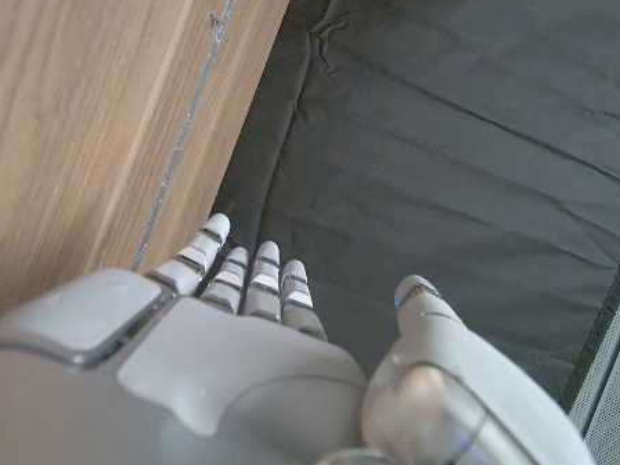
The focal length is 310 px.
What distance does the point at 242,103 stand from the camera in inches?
20.18

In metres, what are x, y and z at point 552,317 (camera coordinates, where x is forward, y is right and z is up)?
(0.687, 0.516, -0.170)

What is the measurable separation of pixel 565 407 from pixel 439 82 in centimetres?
70.5

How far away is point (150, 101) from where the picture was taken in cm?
22.6

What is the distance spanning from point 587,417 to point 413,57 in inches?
56.82

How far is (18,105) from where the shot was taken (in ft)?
0.407

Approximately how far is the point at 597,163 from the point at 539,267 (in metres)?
0.223

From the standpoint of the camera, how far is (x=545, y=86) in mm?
649

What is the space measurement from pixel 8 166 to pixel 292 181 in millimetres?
479

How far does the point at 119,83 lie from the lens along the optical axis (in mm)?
185

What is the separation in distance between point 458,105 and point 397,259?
298 mm

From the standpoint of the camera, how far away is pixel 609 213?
68.5cm

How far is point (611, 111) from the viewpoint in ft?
2.197

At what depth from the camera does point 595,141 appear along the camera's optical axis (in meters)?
0.669

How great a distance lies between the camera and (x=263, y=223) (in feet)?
1.939

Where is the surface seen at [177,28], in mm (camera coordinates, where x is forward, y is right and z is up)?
(229, -99, 140)

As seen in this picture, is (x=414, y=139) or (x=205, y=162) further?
(x=414, y=139)

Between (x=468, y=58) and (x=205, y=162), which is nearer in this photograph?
(x=205, y=162)

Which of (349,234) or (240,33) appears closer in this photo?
(240,33)

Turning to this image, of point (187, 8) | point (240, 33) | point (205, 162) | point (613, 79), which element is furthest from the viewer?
point (613, 79)

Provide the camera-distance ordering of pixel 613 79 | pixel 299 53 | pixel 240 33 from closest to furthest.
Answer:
1. pixel 240 33
2. pixel 299 53
3. pixel 613 79

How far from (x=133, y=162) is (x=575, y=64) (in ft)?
2.682

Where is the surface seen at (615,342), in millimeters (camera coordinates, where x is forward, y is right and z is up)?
(1223, 1143, -387)
